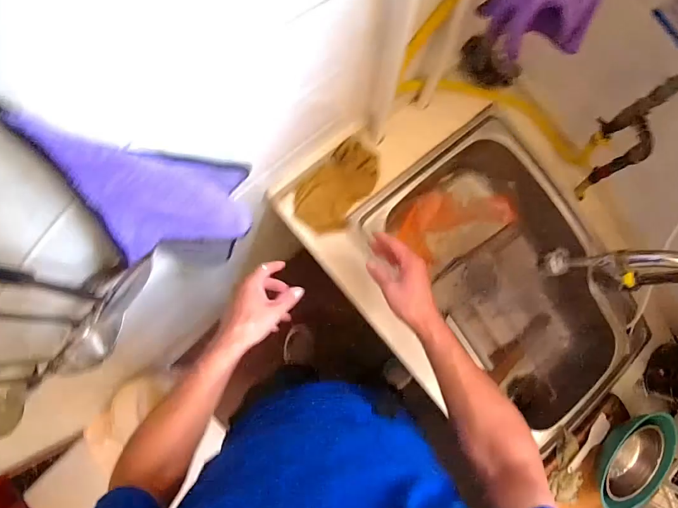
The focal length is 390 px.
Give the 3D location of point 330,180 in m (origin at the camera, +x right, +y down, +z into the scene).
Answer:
(-0.015, -0.138, 0.715)

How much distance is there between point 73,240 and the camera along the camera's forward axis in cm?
34.8

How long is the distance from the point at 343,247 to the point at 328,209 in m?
0.076

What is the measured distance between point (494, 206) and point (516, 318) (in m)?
0.286

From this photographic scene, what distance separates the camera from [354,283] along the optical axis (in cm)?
72.3

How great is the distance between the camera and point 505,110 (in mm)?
727

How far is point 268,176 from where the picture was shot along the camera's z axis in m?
0.629

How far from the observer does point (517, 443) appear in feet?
1.213

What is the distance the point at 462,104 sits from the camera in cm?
74.1

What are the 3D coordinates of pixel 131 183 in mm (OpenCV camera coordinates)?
(-152, -54, 255)

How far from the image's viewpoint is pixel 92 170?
211mm

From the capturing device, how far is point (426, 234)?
0.900m

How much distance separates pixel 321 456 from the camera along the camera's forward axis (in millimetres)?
337

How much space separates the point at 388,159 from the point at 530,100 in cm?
34.2

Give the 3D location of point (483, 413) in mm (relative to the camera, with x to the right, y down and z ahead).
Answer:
(172, 185, 408)
